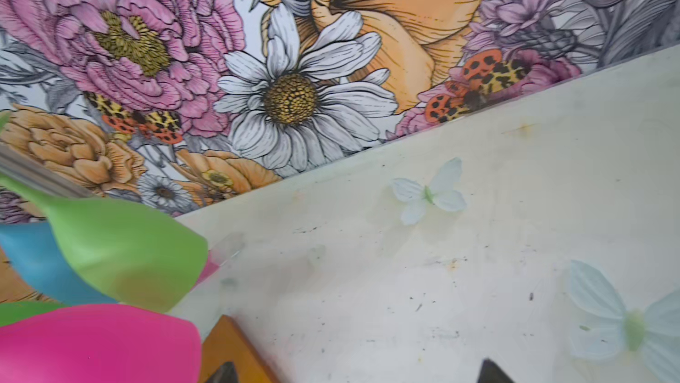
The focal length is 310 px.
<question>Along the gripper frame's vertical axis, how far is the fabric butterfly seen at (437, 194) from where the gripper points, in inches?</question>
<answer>3.6 inches down</answer>
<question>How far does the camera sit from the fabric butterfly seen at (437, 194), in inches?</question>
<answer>16.3 inches</answer>
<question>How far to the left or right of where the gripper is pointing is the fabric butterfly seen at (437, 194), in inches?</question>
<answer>4.1 inches right</answer>
